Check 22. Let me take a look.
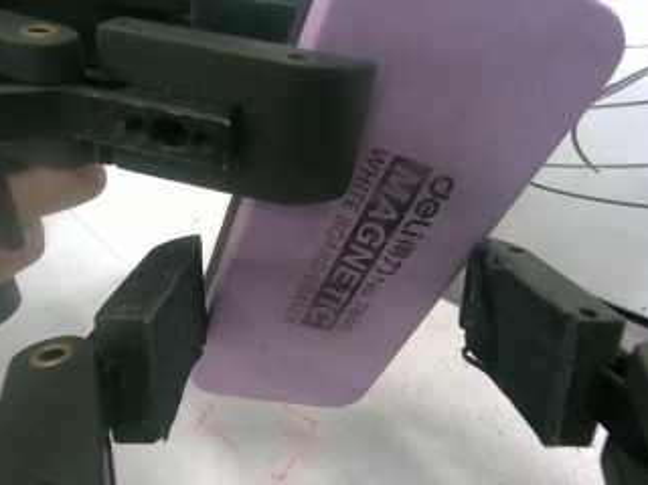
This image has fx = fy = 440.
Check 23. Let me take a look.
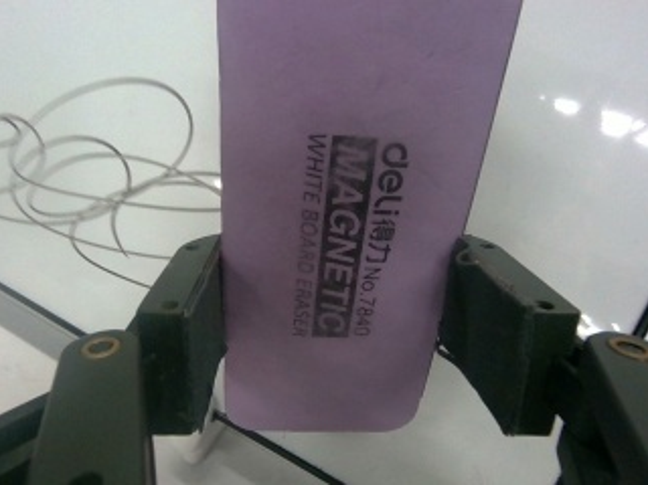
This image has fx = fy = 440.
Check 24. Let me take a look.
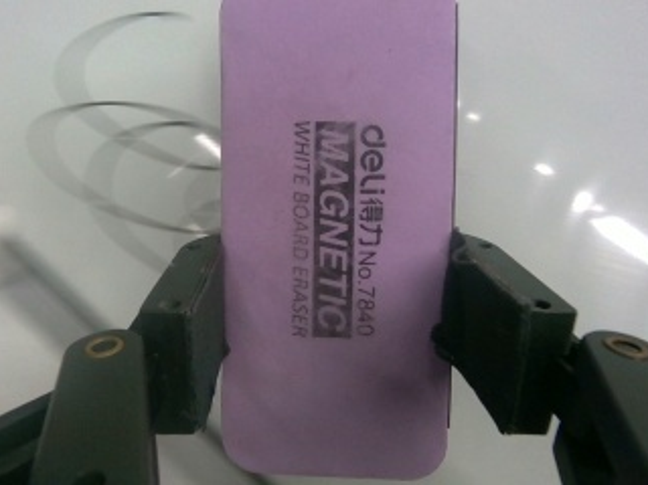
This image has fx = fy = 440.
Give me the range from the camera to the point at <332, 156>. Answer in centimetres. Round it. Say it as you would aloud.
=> Eight centimetres.
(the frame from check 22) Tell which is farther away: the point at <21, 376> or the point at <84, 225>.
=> The point at <84, 225>.
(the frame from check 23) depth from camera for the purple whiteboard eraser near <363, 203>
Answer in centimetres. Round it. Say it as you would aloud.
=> Nine centimetres.
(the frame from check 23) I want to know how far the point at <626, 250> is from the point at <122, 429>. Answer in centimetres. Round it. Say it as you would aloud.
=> Fourteen centimetres.
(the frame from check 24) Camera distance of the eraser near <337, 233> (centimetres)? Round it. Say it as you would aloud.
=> Nine centimetres.
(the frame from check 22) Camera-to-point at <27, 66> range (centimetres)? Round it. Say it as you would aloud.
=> Eight centimetres.
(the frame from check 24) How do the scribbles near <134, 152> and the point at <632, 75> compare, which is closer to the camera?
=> The scribbles near <134, 152>.
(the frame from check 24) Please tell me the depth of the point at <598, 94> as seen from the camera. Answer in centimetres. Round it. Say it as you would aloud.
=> Twenty centimetres.
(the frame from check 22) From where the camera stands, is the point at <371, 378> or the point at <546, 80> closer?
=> The point at <546, 80>.
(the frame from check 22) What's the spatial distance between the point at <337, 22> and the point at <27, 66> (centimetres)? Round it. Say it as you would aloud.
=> Six centimetres.
